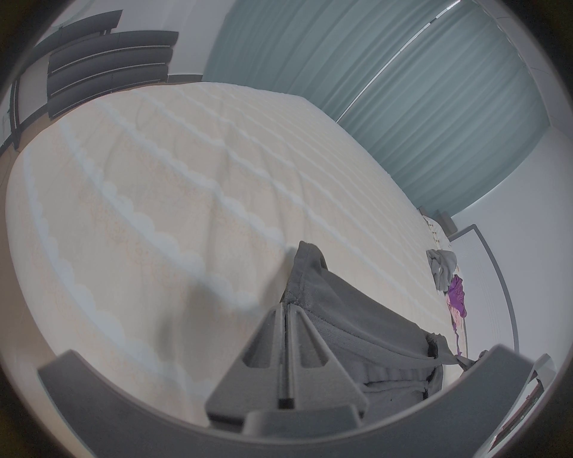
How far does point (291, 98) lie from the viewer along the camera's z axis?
2.260 ft

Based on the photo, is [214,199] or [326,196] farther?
[326,196]

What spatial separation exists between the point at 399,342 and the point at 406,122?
1.56 m

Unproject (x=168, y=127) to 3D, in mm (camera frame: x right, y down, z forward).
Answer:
(-170, -147, 164)

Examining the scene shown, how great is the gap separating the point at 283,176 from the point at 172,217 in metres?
0.17

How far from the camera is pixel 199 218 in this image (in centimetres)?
13.3

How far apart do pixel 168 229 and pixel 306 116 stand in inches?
26.82

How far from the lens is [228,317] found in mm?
108

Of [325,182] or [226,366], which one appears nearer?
[226,366]

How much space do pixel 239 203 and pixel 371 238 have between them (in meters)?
0.27

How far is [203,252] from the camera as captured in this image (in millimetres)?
121

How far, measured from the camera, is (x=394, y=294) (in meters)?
0.25

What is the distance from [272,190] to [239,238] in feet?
0.29

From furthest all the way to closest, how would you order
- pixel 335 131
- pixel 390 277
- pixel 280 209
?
pixel 335 131 → pixel 390 277 → pixel 280 209

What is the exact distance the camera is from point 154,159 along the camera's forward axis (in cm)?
13.2

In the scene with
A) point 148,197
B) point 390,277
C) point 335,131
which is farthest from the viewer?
point 335,131

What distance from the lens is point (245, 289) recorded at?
12.7 centimetres

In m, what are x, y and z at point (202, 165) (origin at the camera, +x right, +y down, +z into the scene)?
(-0.101, -0.077, 0.165)

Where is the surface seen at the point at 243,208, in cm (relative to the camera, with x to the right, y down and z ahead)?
(-4.8, -2.2, 16.6)

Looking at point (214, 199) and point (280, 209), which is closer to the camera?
point (214, 199)

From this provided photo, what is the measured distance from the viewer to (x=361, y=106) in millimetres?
1021

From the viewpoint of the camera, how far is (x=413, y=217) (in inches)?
30.01

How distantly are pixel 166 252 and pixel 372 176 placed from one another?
746mm
